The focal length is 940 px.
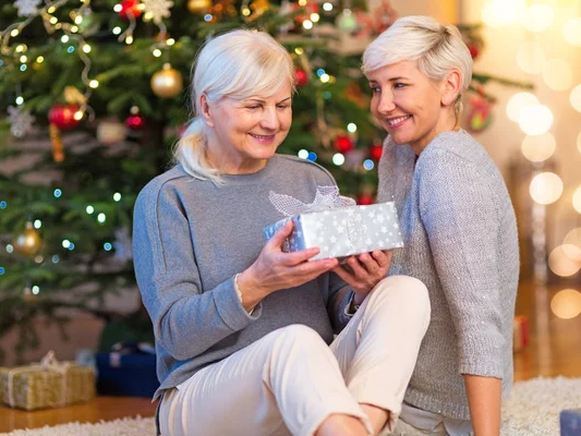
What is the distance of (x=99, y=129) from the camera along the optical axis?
299 cm

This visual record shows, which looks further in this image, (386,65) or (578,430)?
(386,65)

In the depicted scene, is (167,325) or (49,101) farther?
(49,101)

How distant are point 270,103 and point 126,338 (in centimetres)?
179

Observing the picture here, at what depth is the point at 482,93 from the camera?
314cm

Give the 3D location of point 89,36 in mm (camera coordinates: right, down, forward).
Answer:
(-688, -622, 3206)

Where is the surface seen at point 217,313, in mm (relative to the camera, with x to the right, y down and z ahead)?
(-124, 162, 1593)

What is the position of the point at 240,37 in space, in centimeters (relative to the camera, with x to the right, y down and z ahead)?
(-9, -34, 176)

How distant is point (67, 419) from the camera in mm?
2612

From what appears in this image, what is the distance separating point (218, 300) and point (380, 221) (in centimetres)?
31

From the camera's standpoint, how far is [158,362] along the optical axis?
5.83ft

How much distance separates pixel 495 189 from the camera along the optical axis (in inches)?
70.3

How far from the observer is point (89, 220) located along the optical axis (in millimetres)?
2817

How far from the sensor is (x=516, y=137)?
21.1 ft

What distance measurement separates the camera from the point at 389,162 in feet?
6.61

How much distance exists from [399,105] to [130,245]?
1.43m

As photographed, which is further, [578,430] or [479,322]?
[479,322]

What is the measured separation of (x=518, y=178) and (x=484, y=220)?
4692mm

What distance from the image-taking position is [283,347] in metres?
1.49

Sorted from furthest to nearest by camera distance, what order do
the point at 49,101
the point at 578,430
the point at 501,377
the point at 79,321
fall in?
the point at 79,321, the point at 49,101, the point at 501,377, the point at 578,430

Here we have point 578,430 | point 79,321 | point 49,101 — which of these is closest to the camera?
point 578,430

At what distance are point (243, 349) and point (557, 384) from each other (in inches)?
59.6

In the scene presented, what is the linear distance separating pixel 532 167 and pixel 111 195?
3.91 metres
